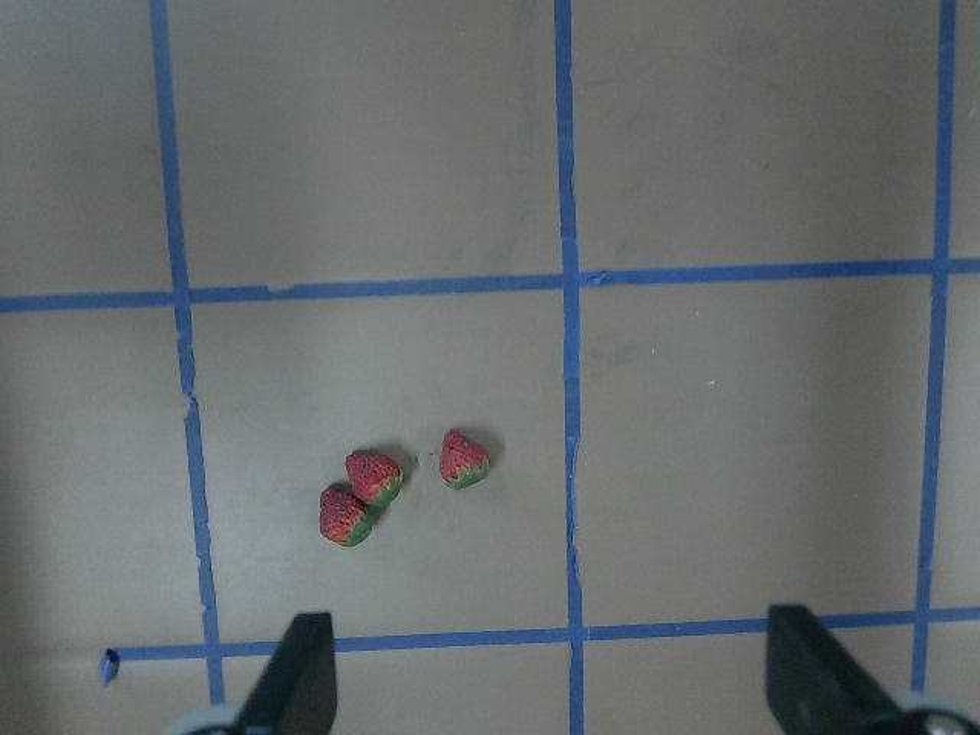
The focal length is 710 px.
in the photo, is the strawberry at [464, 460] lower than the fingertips No.
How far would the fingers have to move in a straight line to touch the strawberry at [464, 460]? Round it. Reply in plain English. The distance from the fingertips to the strawberry at [464, 460] is 11 inches.
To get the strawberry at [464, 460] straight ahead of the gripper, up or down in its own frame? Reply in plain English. To aim directly at the strawberry at [464, 460], the end effector must shift, in its own frame, down.
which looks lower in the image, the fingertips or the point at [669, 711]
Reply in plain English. In the image, the point at [669, 711] appears lower than the fingertips.
